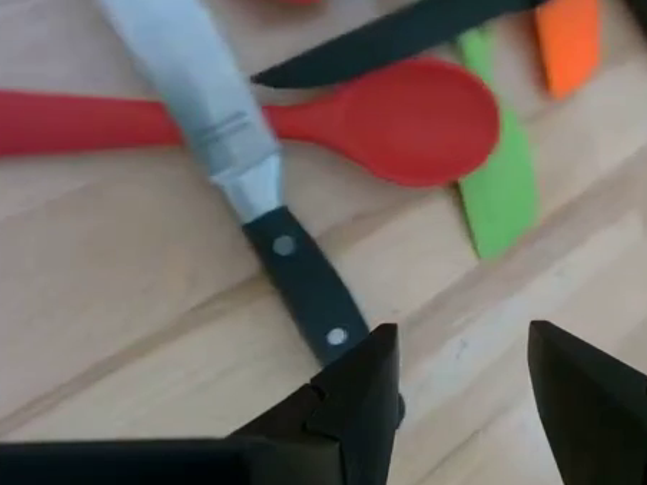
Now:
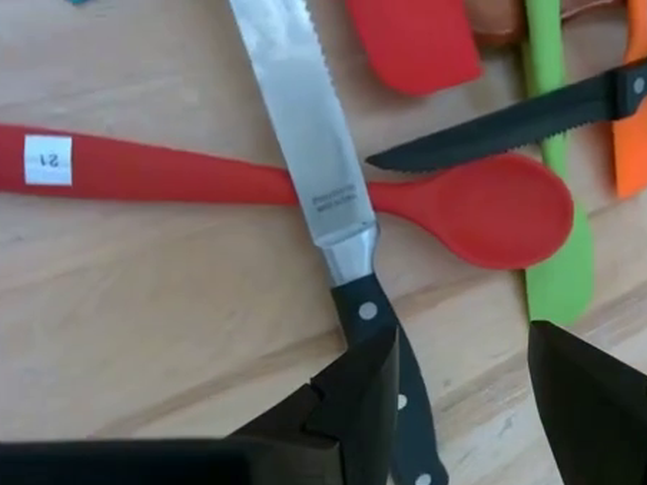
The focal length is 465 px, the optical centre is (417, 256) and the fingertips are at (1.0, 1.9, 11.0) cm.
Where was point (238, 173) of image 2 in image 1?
[110, 113]
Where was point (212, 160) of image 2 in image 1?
[76, 101]
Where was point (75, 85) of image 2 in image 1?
out of view
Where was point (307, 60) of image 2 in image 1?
out of view
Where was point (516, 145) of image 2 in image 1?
[426, 46]
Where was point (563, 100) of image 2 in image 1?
out of view
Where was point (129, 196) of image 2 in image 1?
out of view
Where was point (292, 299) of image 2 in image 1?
[205, 247]
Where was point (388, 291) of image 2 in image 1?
[309, 223]
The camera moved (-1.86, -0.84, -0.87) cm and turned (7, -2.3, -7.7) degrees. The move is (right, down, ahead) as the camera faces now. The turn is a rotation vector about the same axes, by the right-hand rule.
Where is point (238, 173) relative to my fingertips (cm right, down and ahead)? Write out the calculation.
In image 1: (110, 113)
Lens distortion: small
Without the rotation = (110, 113) rotated by (-7, 2.3, 7.7) degrees = (162, 140)
Shift in x = 162 − 238 = -76 px
Pixels from centre = 162 − 417 = -255 px
Depth = (focal length × move right − pixels from centre × move ahead) ÷ shift = (465 × (-1.86) − (-255) × (-0.87)) ÷ (-76) = (-864.9 − 221.85) ÷ (-76) = -1086.75 ÷ (-76) = 14.3 cm
Right of the camera = (x − centre x) × depth ÷ focal length = (238 − 417) × 14.3 ÷ 465 = -5.5 cm
Down from the camera = (y − centre y) × depth ÷ focal length = (173 − 256) × 14.3 ÷ 465 = -2.6 cm
From the fingertips = (right, down, depth) − fingertips = (-5.5, -2.6, 14.3) − (1.0, 1.9, 11.0) = (-6.5, -4.5, 3.3) cm
Between the fingers? no
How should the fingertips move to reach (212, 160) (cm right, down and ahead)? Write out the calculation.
In image 1: (76, 101)
Lens distortion: small
Without the rotation = (76, 101) rotated by (-7, 2.3, 7.7) degrees = (134, 125)
Shift in x = 134 − 212 = -78 px
Pixels from centre = 134 − 417 = -283 px
Depth = (focal length × move right − pixels from centre × move ahead) ÷ shift = (465 × (-1.86) − (-283) × (-0.87)) ÷ (-78) = (-864.9 − 246.21) ÷ (-78) = -1111.11 ÷ (-78) = 14.2 cm
Right of the camera = (x − centre x) × depth ÷ focal length = (212 − 417) × 14.2 ÷ 465 = -6.3 cm
Down from the camera = (y − centre y) × depth ÷ focal length = (160 − 256) × 14.2 ÷ 465 = -2.9 cm
From the fingertips = (right, down, depth) − fingertips = (-6.3, -2.9, 14.2) − (1.0, 1.9, 11.0) = (-7.3, -4.8, 3.2) cm
Between the fingers? no
